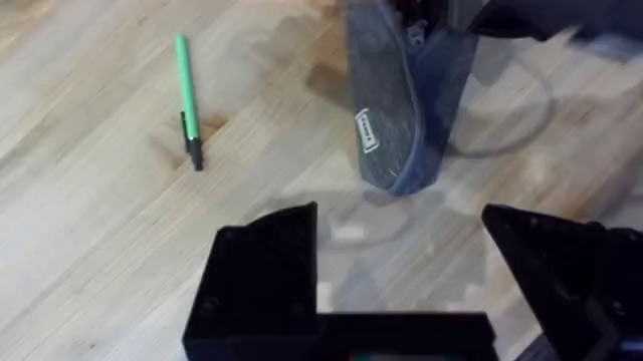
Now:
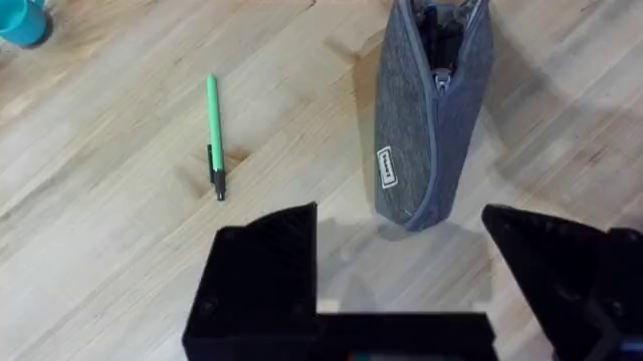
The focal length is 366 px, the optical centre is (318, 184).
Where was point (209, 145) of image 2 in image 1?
[182, 113]
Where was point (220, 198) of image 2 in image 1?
[197, 168]
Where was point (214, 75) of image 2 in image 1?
[184, 36]
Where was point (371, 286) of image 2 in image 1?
[356, 254]
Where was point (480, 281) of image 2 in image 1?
[466, 246]
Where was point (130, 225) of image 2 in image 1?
[102, 199]
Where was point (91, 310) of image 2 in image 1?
[68, 288]
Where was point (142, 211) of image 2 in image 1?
[114, 184]
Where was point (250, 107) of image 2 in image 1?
[225, 70]
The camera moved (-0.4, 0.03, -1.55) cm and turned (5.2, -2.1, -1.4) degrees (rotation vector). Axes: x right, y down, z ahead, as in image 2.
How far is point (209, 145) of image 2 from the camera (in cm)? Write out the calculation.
Same point in image 1: (182, 113)
Lens distortion: small
Without the rotation = (182, 113) rotated by (-5.2, 2.1, 1.4) degrees = (200, 145)
Shift in x = 200 - 209 = -9 px, too small to triangulate
Estimated depth ~ 39.9 cm
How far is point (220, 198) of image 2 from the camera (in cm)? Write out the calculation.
Same point in image 1: (197, 168)
Lens distortion: small
Without the rotation = (197, 168) rotated by (-5.2, 2.1, 1.4) degrees = (212, 198)
Shift in x = 212 - 220 = -8 px, too small to triangulate
Estimated depth ~ 38.7 cm
